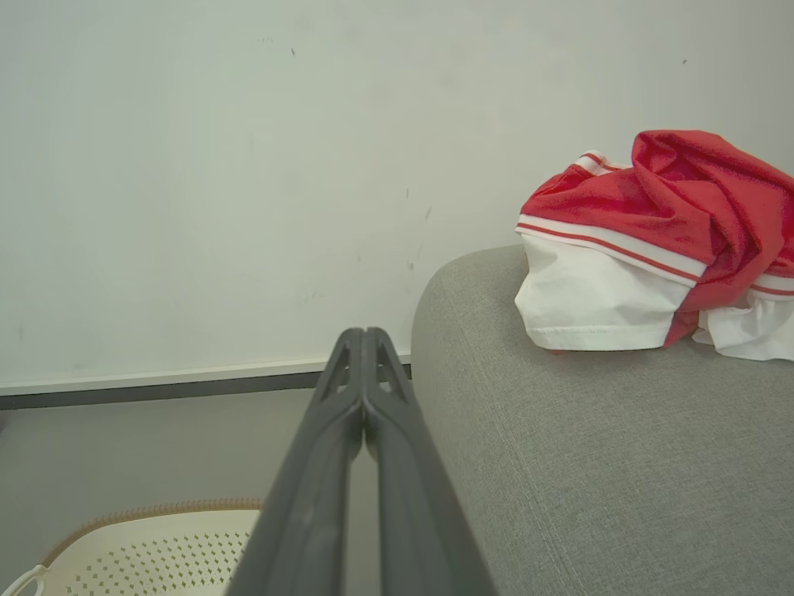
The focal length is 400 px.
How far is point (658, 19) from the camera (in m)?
0.522
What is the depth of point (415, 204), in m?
0.650
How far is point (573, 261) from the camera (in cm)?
30.0
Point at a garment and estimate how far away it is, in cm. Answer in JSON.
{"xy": [674, 241], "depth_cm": 25.9}
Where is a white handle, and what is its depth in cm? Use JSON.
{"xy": [35, 574], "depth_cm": 39.6}
